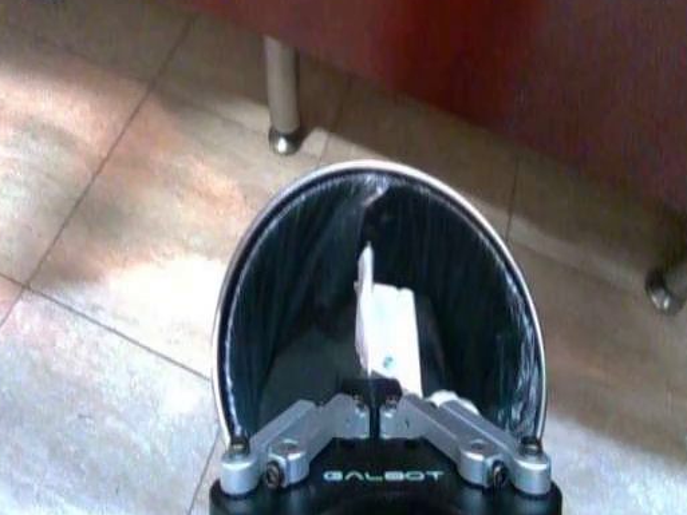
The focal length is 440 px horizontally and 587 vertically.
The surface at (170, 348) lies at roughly 55.3 cm from the camera.
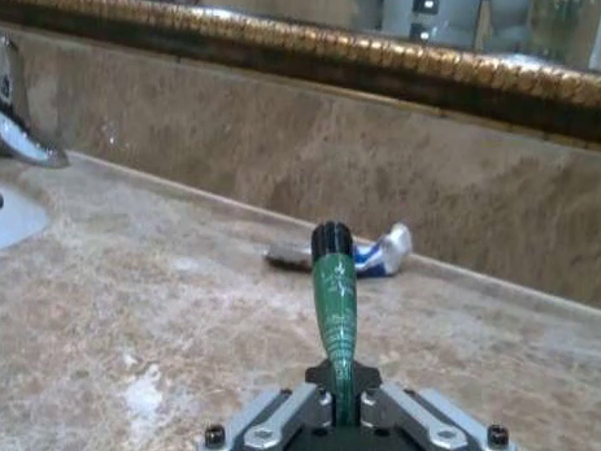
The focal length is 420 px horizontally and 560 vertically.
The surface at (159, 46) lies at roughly 58.1 cm from the camera.
